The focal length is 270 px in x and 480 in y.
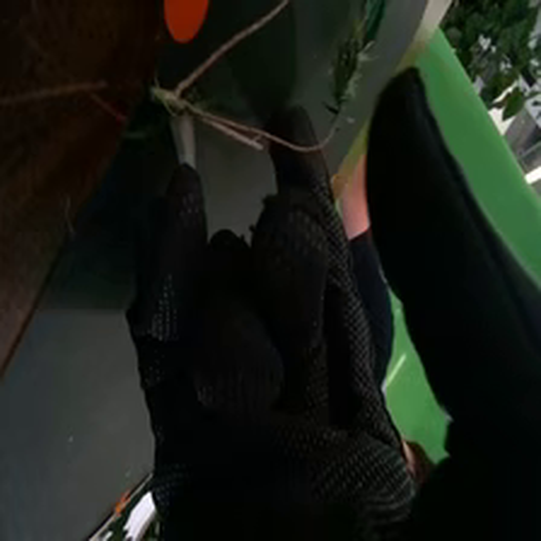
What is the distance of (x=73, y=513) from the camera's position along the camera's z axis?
20.4cm

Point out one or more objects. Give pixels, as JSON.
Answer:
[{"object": "pale stem", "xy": [184, 138]}]

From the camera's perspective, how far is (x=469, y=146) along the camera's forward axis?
1.204m

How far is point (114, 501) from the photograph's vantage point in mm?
253

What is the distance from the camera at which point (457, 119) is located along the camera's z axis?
1.219 metres

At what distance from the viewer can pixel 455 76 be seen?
1.248 metres

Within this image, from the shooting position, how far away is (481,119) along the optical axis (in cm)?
122.3

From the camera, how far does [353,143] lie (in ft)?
1.170
